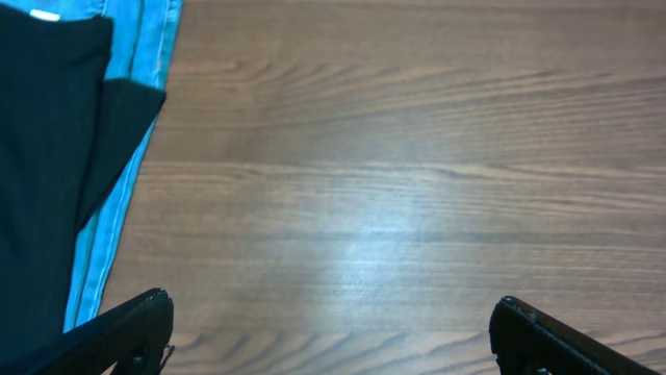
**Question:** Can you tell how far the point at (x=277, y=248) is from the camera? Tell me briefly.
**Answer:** The point at (x=277, y=248) sits about 32.1 centimetres away.

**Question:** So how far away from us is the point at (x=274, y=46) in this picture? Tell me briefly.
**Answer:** 38.7 centimetres.

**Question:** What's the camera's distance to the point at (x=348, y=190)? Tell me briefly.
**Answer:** About 34.1 centimetres.

